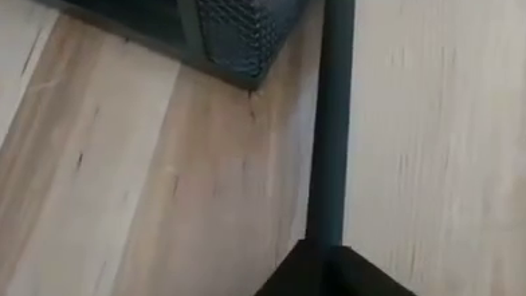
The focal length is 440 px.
<question>How far apart are the jaw tips and the organizer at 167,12?</question>
<answer>roughly 78 millimetres</answer>
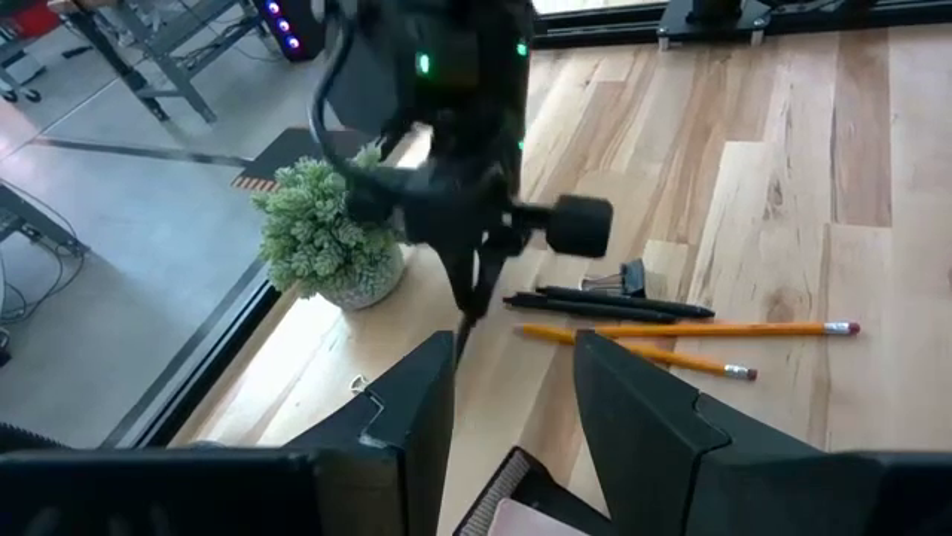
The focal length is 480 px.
<question>How far apart are the jaw tips and the pencil at 699,364?</question>
<answer>roughly 283 millimetres</answer>
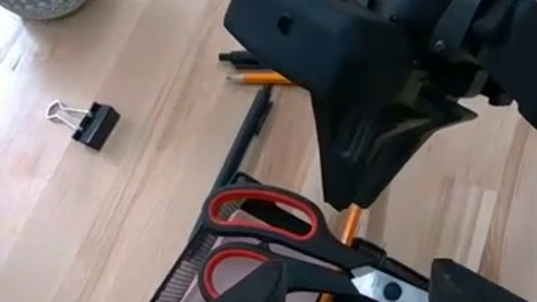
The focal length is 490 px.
<question>How far apart are the jaw tips and the small black binder clip?</question>
<answer>roughly 308 millimetres</answer>
